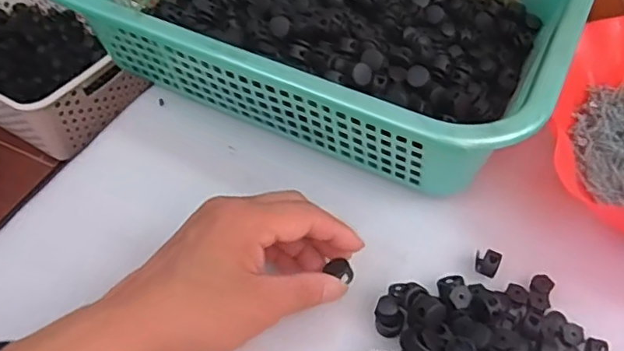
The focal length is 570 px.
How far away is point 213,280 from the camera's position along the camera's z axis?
0.297m

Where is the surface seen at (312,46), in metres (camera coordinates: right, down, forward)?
(0.001, -0.098, 0.425)

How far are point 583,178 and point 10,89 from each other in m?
0.659

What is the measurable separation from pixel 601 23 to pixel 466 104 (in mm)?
145

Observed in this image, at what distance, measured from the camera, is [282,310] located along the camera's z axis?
318mm

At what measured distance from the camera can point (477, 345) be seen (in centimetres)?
33.1

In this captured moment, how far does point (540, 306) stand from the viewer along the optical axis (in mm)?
350

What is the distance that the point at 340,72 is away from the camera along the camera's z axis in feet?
1.319

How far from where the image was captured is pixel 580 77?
1.437 ft

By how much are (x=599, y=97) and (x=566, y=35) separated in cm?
9.4

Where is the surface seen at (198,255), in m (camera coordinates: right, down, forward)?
(-0.057, 0.040, 0.295)

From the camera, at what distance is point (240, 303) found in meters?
0.304

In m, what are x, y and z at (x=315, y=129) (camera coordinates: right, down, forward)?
(0.004, -0.033, 0.404)

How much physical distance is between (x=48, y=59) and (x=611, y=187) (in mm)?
668

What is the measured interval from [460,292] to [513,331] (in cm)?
4.1

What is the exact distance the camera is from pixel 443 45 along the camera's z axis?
1.484 feet

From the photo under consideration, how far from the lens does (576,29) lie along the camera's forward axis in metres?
0.368
